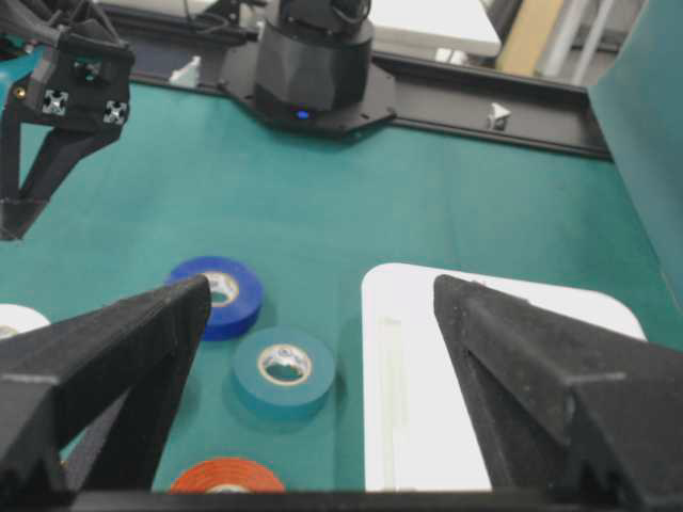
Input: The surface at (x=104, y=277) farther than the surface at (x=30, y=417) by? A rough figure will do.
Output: Roughly 443 mm.
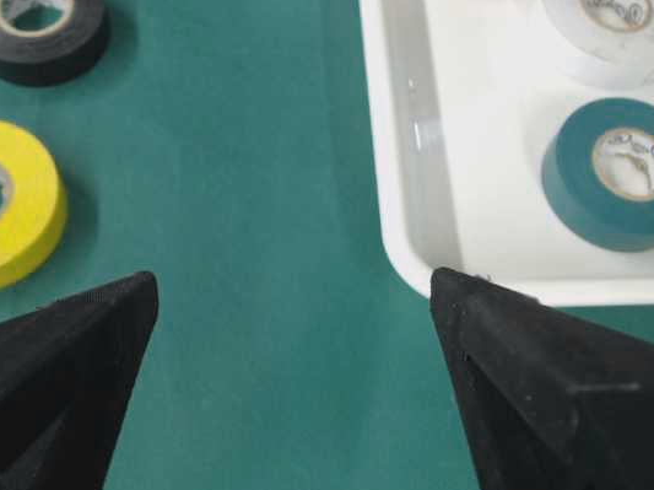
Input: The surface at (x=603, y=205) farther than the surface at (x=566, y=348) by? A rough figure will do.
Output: Roughly 240 mm.
